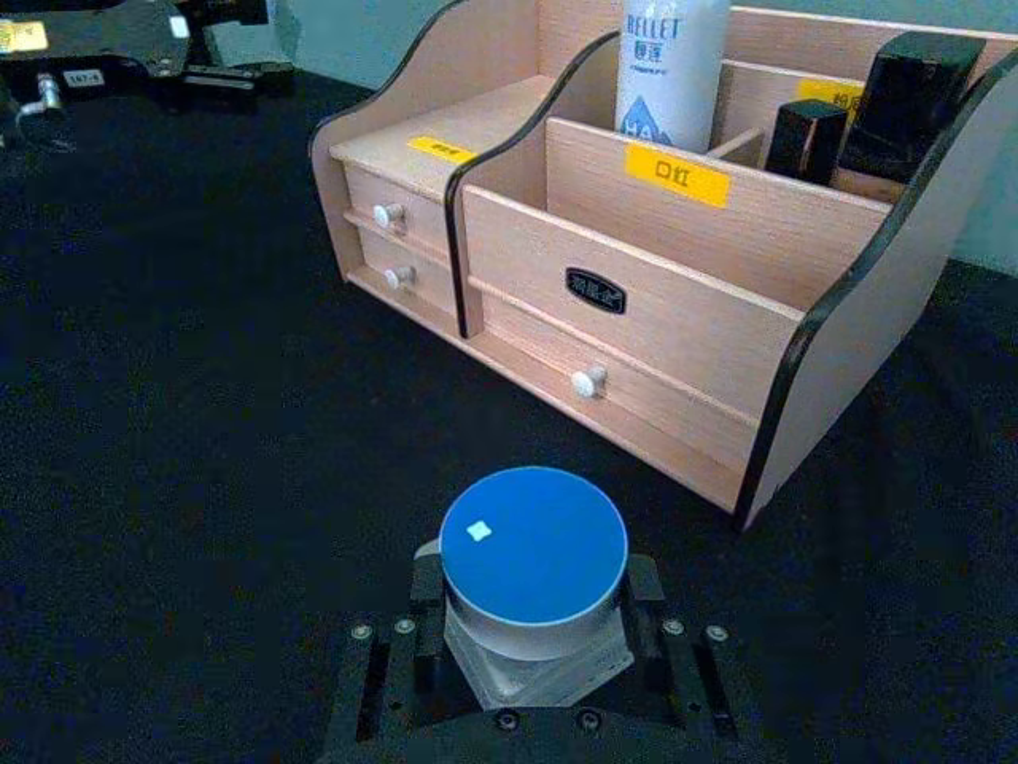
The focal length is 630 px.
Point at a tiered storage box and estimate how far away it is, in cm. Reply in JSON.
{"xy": [667, 303], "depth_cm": 22.6}
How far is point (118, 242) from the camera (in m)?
0.45
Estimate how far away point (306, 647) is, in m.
0.21
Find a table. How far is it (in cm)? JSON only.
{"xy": [193, 400], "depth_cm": 31.6}
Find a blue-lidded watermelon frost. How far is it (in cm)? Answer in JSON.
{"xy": [532, 573], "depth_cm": 14.8}
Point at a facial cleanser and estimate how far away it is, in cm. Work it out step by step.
Pixel: (670, 64)
Edge pixels: (620, 66), (718, 77)
Span in pixels = √((718 − 620)² + (77 − 66)²) = 99 px
Actual span ≈ 4.2 cm
Distance from the camera = focal length × actual span / span in pixels = 630 × 4.2 / 99 = 26.7 cm
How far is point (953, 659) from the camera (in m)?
0.20
